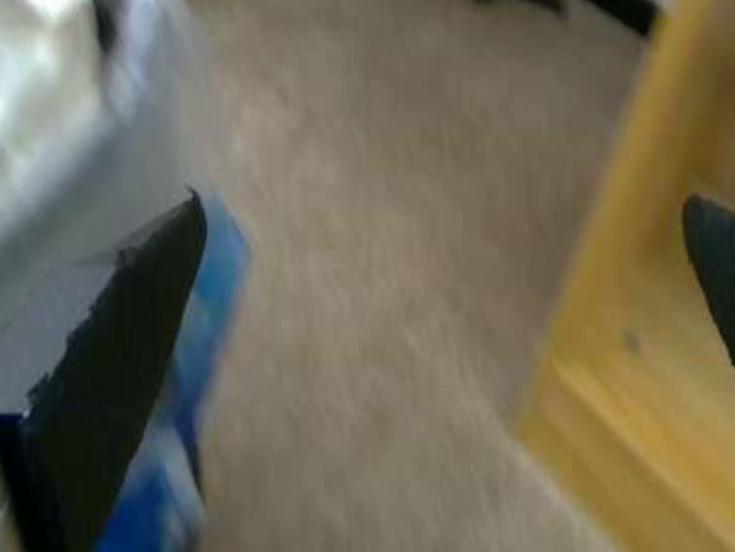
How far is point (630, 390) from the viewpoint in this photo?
43.5cm

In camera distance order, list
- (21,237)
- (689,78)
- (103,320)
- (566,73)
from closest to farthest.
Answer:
(103,320), (21,237), (689,78), (566,73)

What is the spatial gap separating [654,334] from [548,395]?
95mm

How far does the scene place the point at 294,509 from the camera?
18.38 inches

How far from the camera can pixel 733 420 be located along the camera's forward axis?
1.409 feet

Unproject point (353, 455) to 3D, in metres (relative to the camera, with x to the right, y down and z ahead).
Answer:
(-0.011, 0.110, 0.493)

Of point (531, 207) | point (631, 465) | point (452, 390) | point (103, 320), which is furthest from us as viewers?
point (531, 207)

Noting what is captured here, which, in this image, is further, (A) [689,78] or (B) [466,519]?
(B) [466,519]

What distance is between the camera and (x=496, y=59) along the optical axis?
2.717ft

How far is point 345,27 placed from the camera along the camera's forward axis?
0.836 metres

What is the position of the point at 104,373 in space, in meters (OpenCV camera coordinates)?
(-0.037, 0.010, 0.087)

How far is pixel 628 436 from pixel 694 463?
0.149 feet

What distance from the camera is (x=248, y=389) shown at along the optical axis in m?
0.518

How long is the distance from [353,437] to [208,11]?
1.792ft

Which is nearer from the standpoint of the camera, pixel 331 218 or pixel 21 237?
pixel 21 237

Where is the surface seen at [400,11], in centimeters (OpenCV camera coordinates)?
(5.1, -30.3, 87.6)

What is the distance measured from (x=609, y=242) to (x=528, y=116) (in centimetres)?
39.6

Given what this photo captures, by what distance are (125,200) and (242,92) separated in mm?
563

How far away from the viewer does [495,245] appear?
63.3 centimetres

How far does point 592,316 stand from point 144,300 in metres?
0.407

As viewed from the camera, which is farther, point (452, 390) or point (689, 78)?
point (452, 390)

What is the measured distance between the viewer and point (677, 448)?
41.2cm

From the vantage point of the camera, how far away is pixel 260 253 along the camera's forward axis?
1.968 feet
